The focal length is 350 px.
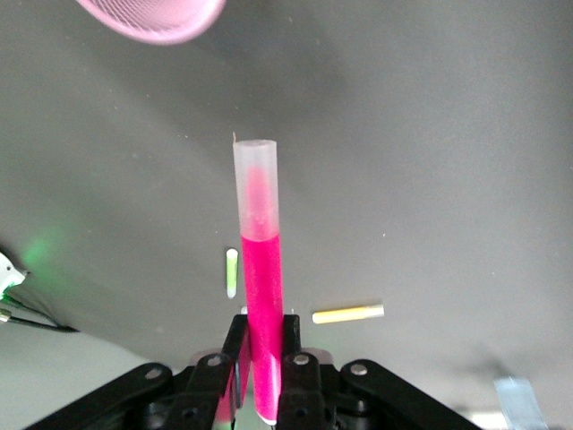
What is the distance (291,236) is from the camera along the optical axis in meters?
0.47

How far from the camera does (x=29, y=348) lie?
2.470 feet

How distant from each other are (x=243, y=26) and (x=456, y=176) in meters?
0.26

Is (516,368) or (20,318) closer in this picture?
(20,318)

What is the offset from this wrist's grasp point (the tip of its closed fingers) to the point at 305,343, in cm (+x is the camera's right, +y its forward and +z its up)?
(4.6, 59.3, -21.0)

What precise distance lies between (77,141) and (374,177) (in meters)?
0.32

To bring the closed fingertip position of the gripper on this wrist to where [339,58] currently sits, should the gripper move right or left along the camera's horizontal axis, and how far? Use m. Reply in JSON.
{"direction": "right", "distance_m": 0.052}

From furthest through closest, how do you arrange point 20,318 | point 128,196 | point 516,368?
point 516,368 → point 20,318 → point 128,196

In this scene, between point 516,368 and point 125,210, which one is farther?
point 516,368

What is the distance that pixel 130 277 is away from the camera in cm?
59.0

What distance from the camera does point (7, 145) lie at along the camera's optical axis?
1.252 ft

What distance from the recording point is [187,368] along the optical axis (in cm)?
12.3

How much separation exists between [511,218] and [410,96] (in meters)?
0.22

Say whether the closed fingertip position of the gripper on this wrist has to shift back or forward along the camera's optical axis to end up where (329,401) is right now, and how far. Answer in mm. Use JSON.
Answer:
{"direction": "back", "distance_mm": 57}

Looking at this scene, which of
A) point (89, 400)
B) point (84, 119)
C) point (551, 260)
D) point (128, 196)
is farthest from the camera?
point (551, 260)

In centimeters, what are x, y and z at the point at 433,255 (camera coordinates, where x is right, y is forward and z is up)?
(20.1, 48.0, -5.1)

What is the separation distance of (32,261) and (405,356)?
75.4 cm

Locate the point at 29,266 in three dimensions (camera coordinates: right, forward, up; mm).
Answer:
(-446, 589, -82)

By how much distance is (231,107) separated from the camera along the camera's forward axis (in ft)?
1.07

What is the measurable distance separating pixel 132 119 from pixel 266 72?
0.15 metres

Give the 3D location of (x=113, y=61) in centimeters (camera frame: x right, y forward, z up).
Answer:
(-15.3, 29.9, 13.7)

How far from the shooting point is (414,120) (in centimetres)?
32.2

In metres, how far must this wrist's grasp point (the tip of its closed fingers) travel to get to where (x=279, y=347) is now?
0.02

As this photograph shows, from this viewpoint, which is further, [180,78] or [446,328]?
[446,328]

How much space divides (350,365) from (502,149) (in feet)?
1.03

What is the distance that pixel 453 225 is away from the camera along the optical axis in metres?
0.43

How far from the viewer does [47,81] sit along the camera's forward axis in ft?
1.05
